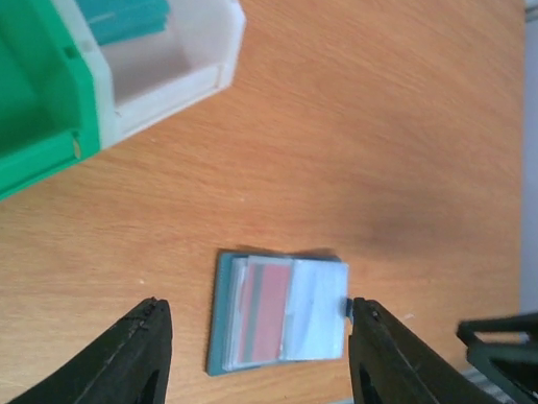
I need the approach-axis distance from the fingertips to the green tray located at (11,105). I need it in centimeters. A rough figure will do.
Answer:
18cm
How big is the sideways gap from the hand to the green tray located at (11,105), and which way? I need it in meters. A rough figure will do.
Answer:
0.16m left
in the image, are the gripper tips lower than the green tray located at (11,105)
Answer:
yes
